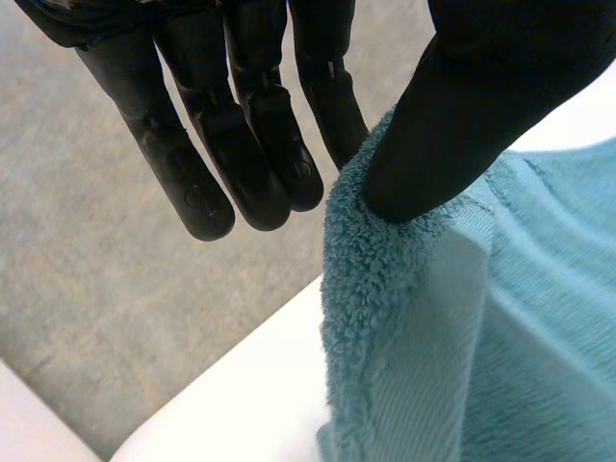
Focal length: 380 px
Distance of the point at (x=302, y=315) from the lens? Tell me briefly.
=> 17.9 in from the camera.
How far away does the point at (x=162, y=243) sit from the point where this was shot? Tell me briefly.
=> 19.1 in or so.
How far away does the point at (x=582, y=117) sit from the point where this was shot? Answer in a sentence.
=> The point at (x=582, y=117) sits about 18.3 in away.
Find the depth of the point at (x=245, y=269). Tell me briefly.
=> 20.4 in from the camera.
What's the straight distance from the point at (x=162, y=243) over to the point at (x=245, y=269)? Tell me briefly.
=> About 4.5 in, straight-line.
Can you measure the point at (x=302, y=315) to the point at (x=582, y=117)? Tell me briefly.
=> 16.7 in
